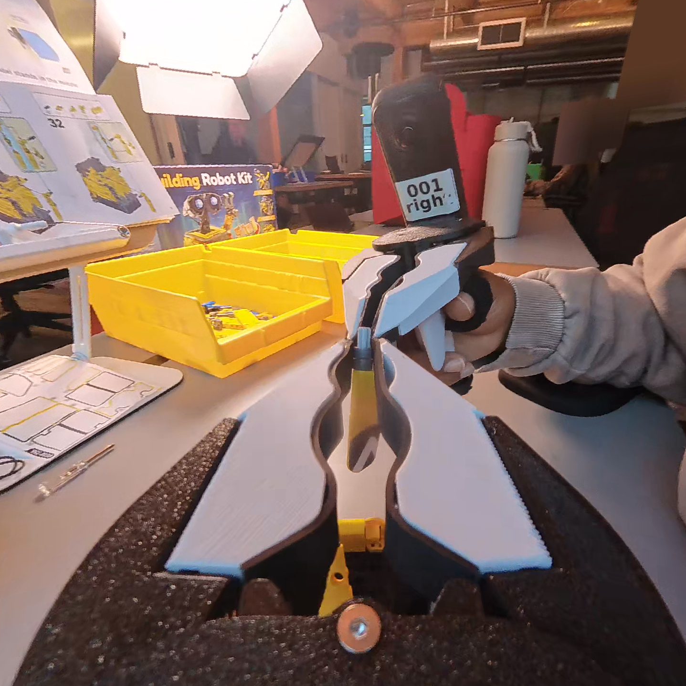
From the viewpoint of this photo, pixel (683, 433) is 32.7 cm away.
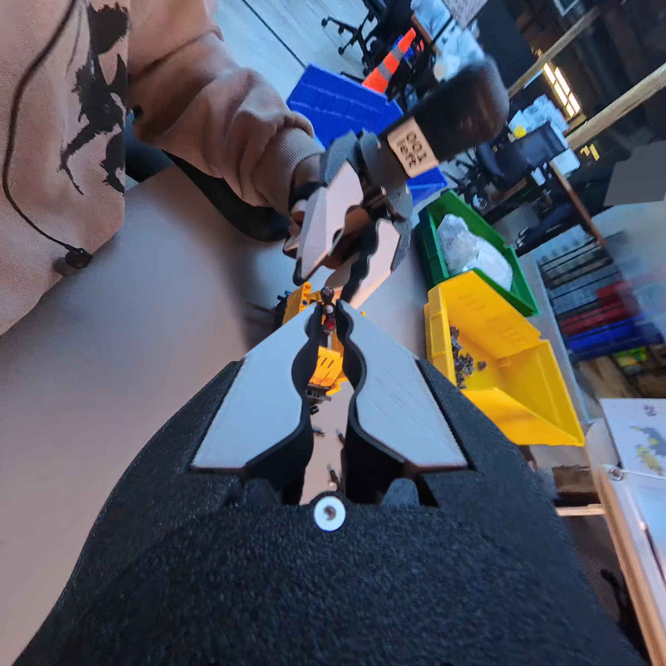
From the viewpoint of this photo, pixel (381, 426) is 7.3 cm away.
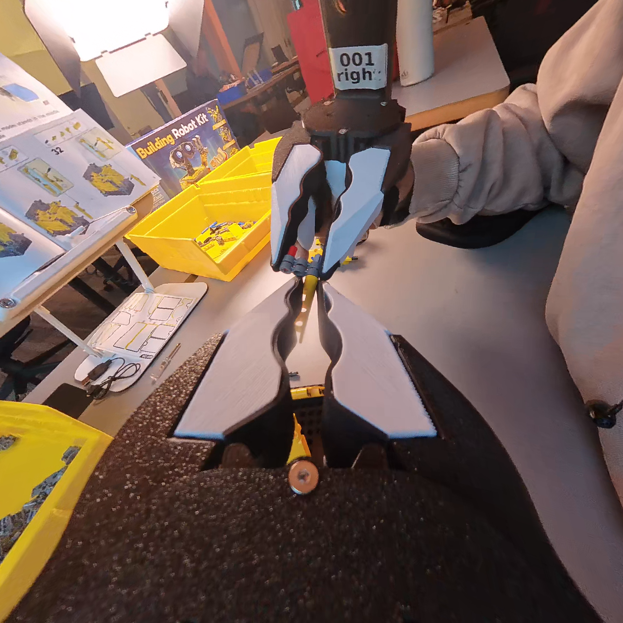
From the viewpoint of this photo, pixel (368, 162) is 17.1 cm away.
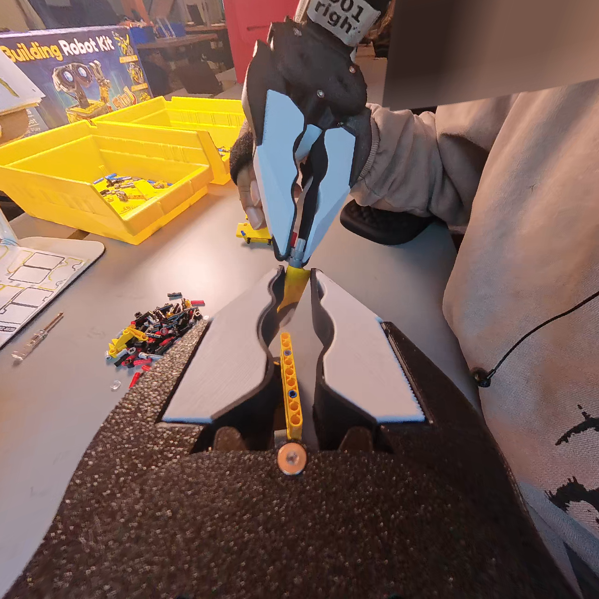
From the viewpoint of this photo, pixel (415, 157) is 30.5 cm away.
